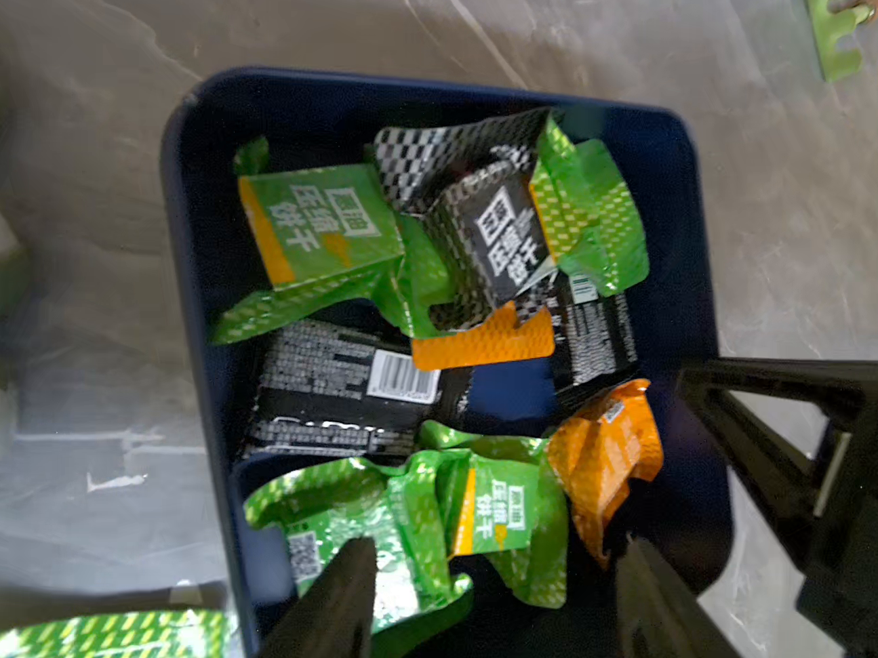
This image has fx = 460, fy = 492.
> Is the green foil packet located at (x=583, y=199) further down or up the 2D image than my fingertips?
up
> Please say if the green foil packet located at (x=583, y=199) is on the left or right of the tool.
right
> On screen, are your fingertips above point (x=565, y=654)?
yes
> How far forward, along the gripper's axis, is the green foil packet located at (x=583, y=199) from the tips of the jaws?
roughly 11.3 cm
